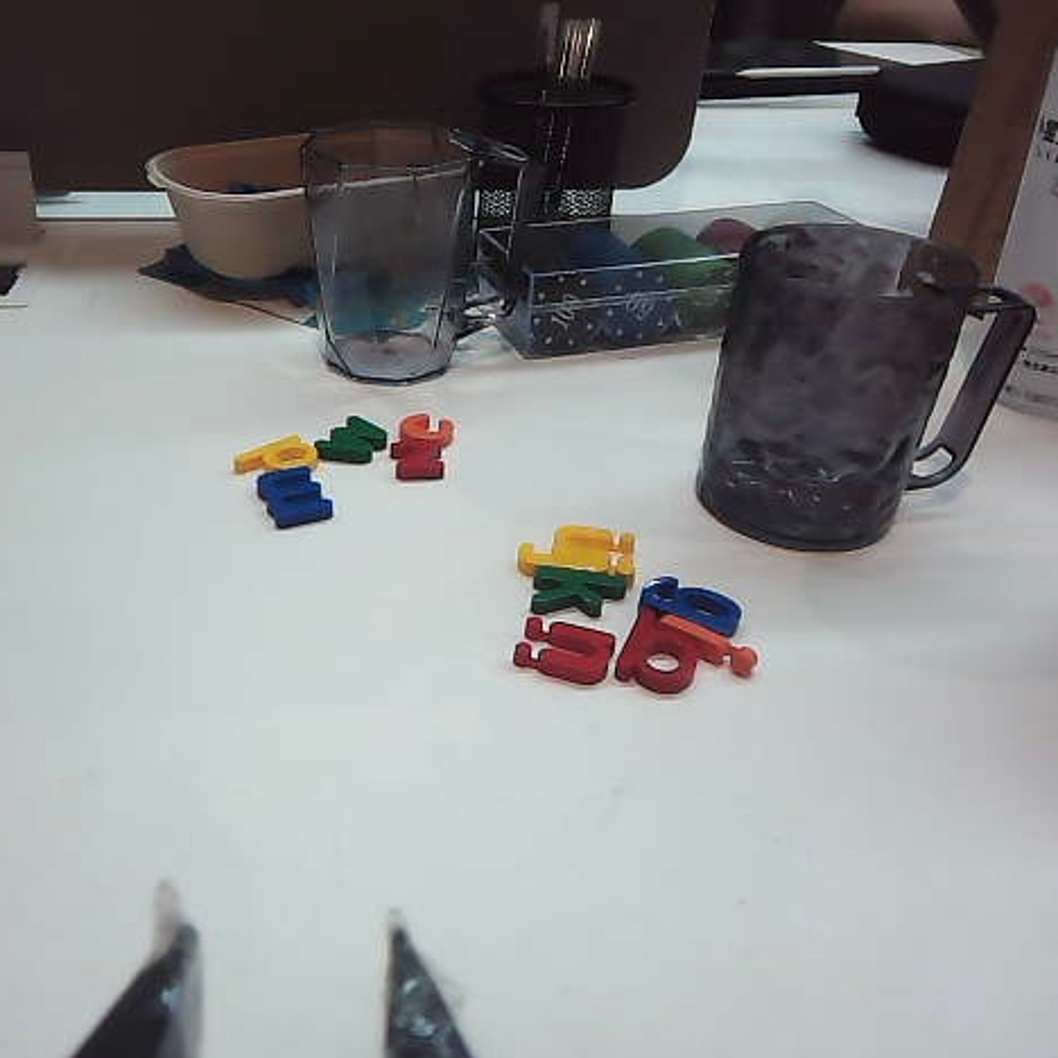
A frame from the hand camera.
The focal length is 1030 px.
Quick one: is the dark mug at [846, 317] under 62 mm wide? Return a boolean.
False
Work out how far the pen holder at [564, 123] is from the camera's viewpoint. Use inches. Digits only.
22.6
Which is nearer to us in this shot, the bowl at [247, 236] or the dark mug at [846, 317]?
dark mug
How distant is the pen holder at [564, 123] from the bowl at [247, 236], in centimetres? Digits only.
18.9
